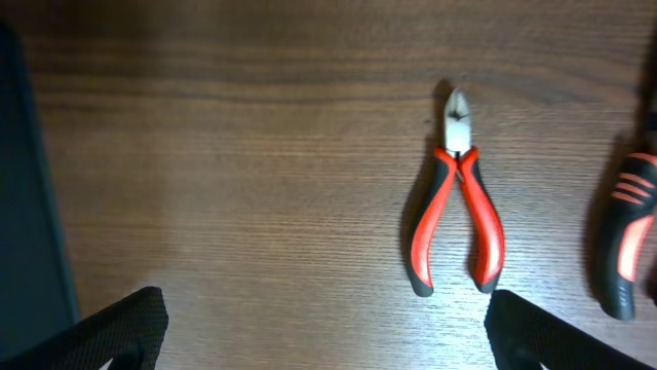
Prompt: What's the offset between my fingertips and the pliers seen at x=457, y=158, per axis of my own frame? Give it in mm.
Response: The move that takes the tool tip to the pliers seen at x=457, y=158, in its own frame, is 66 millimetres right, 13 millimetres up and 87 millimetres forward.

